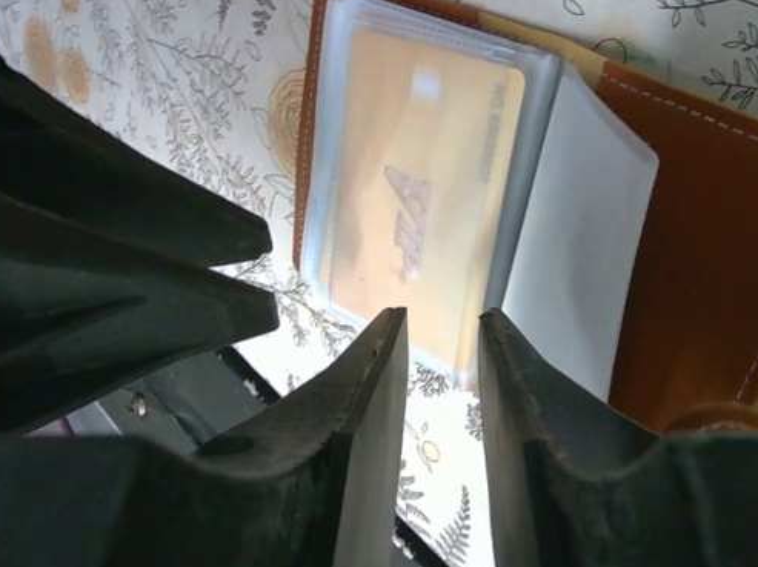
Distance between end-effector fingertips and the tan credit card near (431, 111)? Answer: 5.7 cm
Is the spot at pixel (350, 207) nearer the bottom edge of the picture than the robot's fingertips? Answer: no
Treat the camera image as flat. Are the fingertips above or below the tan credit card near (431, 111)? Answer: below
